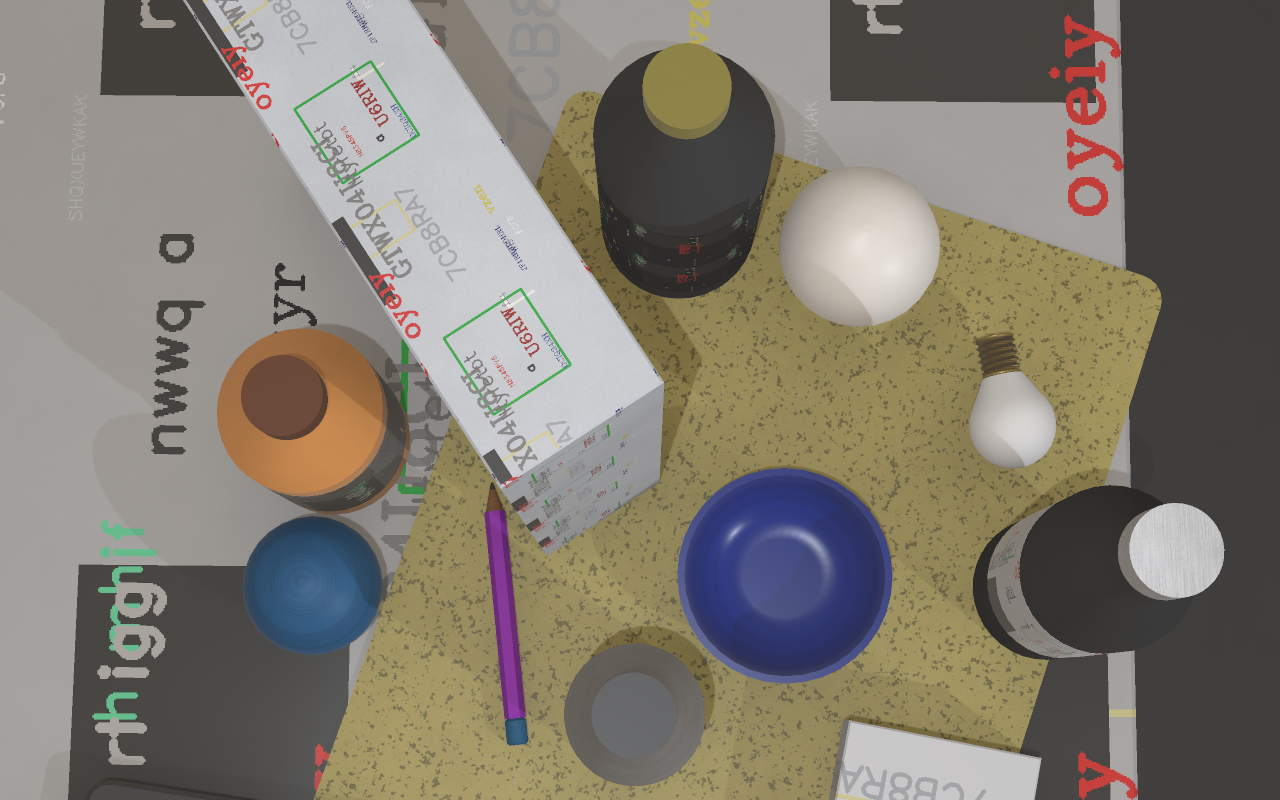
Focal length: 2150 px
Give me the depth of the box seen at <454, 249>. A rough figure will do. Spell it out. Sixty-three centimetres.
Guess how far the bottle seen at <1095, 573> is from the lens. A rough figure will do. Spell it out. Seventy-three centimetres.
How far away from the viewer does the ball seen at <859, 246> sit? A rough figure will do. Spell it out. Eighty-six centimetres.
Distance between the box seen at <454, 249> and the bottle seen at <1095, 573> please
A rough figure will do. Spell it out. Twenty-five centimetres.
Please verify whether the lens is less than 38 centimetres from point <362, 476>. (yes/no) No.
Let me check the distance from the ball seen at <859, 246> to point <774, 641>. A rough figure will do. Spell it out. Seventeen centimetres.
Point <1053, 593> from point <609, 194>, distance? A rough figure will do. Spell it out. Twenty-two centimetres.
